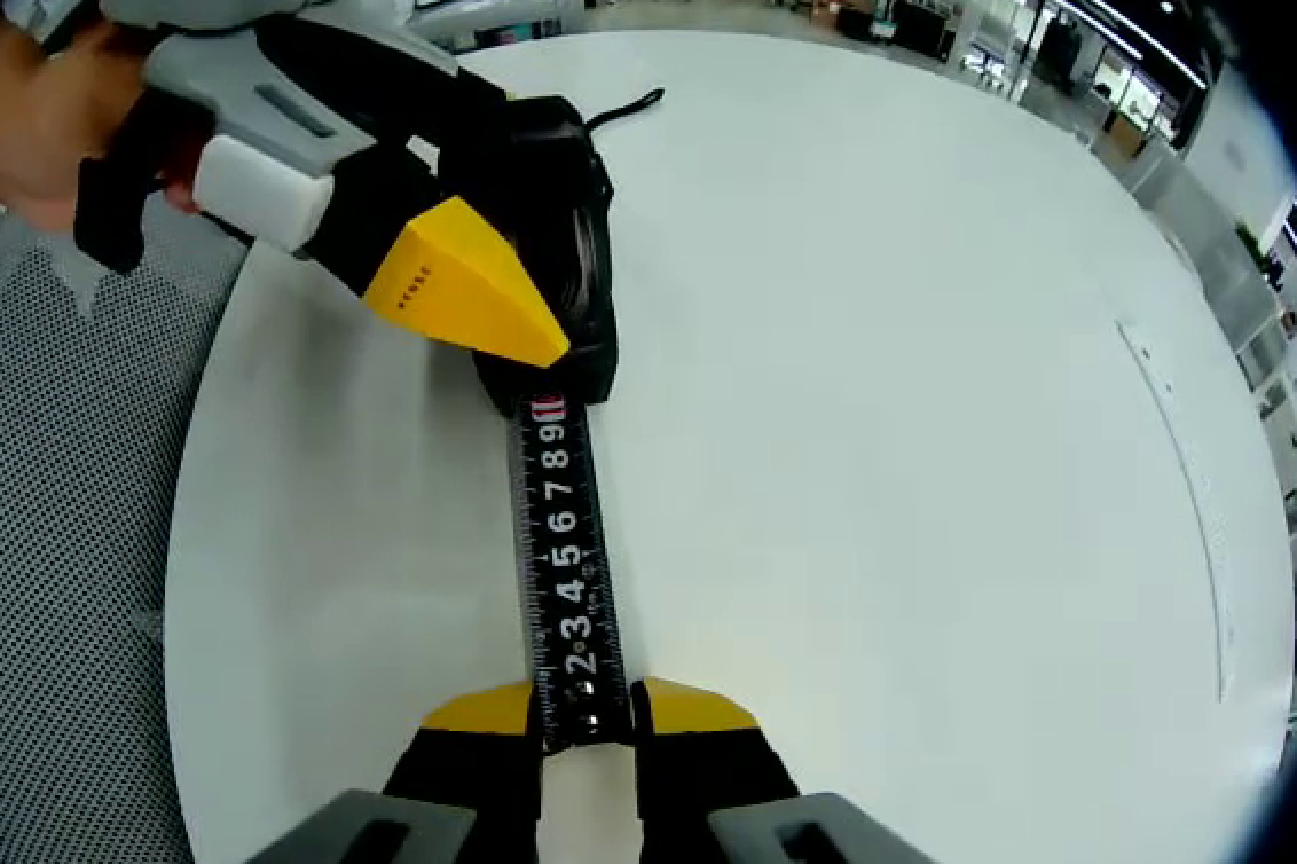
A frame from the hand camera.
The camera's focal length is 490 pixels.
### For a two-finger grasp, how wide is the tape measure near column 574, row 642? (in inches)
It's about 0.9 inches across.

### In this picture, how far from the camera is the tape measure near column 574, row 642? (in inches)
Its depth is about 4.6 inches.

